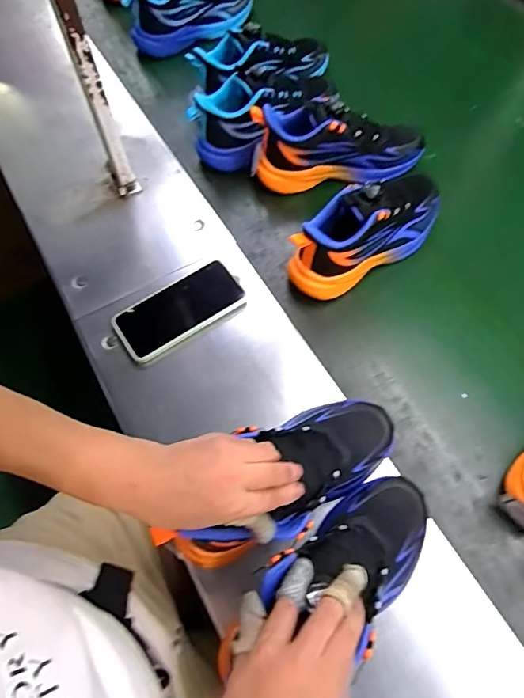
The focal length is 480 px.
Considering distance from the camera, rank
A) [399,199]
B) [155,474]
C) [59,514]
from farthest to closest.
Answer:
[399,199] > [59,514] > [155,474]

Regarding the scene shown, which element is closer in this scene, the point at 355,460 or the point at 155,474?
the point at 155,474

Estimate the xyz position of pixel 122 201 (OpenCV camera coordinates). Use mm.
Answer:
(-204, -215, 701)

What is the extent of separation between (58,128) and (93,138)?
69mm

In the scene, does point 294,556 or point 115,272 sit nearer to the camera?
point 294,556

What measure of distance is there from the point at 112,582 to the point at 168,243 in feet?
1.405

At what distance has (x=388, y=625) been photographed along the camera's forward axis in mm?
458

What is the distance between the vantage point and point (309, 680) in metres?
0.303

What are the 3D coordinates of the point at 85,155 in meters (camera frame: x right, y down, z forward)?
(-0.268, -0.294, 0.732)

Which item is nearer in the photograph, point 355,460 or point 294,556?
point 294,556

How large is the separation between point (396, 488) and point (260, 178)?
0.476 metres

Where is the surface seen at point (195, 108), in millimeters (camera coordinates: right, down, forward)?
(-92, -330, 662)

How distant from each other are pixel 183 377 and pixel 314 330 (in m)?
0.182

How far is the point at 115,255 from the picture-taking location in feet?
2.168

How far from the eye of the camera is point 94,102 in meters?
0.588

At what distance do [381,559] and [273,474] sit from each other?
0.131 m

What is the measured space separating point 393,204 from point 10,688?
0.574m

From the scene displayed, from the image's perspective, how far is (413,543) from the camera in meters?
0.441

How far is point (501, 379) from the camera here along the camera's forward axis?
592mm

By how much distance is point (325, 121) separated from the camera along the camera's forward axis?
2.088 feet

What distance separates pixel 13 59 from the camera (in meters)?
0.887

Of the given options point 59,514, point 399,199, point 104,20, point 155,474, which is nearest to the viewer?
point 155,474

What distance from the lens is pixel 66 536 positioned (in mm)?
502
